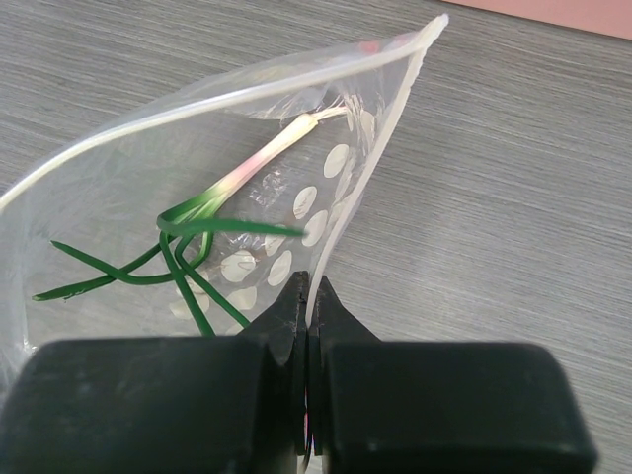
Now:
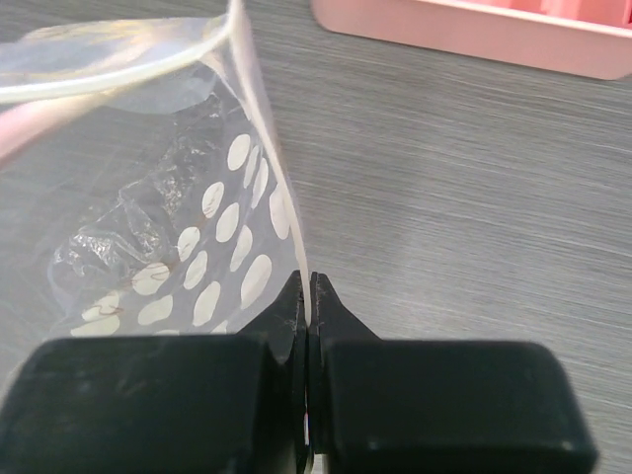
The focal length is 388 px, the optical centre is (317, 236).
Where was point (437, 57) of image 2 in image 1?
[496, 21]
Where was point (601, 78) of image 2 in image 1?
out of view
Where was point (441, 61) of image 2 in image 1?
[500, 26]
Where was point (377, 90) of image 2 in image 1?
[426, 56]
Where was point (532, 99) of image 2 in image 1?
[602, 72]
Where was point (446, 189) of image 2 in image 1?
[494, 168]
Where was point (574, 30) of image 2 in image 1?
out of view
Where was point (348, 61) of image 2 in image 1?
[396, 23]
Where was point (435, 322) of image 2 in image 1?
[470, 310]
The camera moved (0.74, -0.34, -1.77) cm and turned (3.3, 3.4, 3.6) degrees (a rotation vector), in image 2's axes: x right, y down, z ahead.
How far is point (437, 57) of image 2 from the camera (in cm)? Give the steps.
Same point in image 1: (496, 21)
Lens distortion: small
Without the rotation = (496, 21) rotated by (-3.3, -3.4, -3.6) degrees = (452, 45)
Disparity in x = 452 - 437 = 15 px
Pixels from centre = 452 - 317 = 135 px
Depth = (focal length * move right - pixels from centre * move ahead) / disparity = (388 * 0.74 - 135 * (-1.77)) / 15 = (287.12 - (-238.95)) / 15 = 526.07 / 15 = 35.1 cm
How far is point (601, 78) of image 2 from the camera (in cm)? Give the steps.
Same point in image 1: out of view, so can't triangulate
Estimated depth: about 33.5 cm
